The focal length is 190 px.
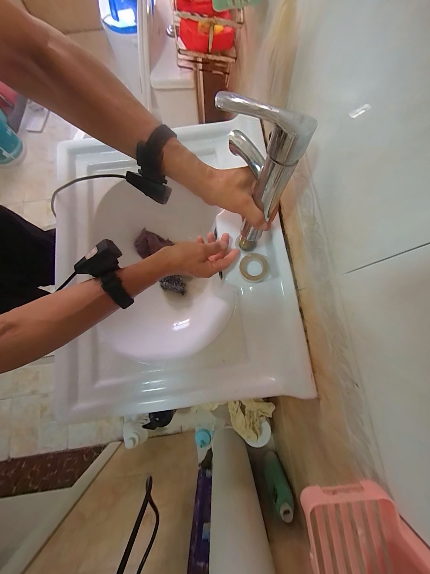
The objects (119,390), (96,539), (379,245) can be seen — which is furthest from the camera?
(96,539)

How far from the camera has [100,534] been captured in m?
0.566

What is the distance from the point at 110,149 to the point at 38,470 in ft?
5.248

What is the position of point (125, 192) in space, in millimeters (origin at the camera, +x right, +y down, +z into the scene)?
(-222, -234, 475)

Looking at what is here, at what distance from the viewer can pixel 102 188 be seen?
456 millimetres

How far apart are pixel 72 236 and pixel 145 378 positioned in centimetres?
36.9

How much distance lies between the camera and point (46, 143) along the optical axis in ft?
4.722

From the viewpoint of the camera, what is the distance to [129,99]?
10.11 inches

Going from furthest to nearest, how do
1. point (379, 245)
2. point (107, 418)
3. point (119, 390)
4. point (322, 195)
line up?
point (107, 418)
point (119, 390)
point (322, 195)
point (379, 245)

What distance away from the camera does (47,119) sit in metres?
1.407

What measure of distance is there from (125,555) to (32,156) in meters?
2.167

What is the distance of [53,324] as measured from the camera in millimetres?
265

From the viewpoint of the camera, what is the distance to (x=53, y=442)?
1.114m

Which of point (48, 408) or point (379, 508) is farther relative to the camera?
point (48, 408)

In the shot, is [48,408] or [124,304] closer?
[124,304]

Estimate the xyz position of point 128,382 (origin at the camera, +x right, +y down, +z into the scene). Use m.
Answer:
(-0.171, 0.187, 0.377)

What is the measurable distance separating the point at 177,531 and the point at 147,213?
36.80 inches

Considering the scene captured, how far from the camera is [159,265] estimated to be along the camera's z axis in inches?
12.78

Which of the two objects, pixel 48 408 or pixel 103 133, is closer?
pixel 103 133

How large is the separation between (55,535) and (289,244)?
108.1cm

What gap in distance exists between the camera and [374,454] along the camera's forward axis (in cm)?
21.3

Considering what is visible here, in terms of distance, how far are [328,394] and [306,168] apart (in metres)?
0.336

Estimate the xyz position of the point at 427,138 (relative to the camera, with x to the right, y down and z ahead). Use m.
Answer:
(0.141, -0.098, 0.127)
